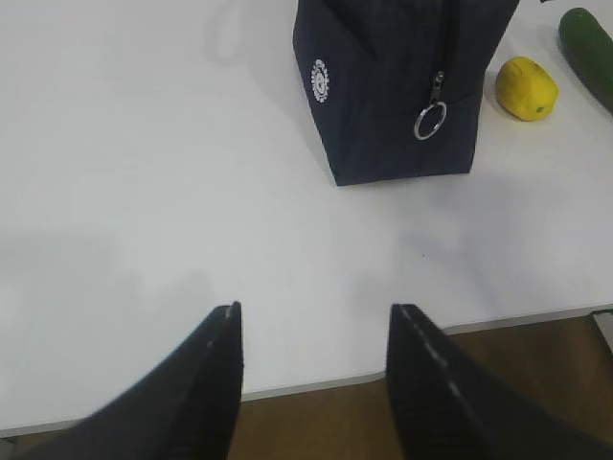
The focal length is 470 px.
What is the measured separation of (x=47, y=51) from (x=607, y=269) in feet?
1.690

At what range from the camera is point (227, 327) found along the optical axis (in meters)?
0.116

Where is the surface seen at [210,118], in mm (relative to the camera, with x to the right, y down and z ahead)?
(-84, -84, 412)

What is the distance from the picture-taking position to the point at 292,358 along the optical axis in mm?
301

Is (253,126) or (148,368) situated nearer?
(148,368)

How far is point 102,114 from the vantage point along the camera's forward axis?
407mm

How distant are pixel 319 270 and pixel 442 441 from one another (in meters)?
0.244

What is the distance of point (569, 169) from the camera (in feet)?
1.334

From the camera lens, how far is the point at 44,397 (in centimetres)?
27.9

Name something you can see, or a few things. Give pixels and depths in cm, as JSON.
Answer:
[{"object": "lunch bag", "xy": [397, 80], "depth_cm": 31.3}]

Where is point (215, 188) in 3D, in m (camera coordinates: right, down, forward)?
(-0.072, -0.021, 0.371)

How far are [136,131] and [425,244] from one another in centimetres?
25.4

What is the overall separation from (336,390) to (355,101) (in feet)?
0.634

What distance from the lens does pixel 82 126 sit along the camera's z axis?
39.8 cm

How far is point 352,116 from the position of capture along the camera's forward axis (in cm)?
33.9

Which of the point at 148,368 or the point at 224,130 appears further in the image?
the point at 224,130

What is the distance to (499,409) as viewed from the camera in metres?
0.079
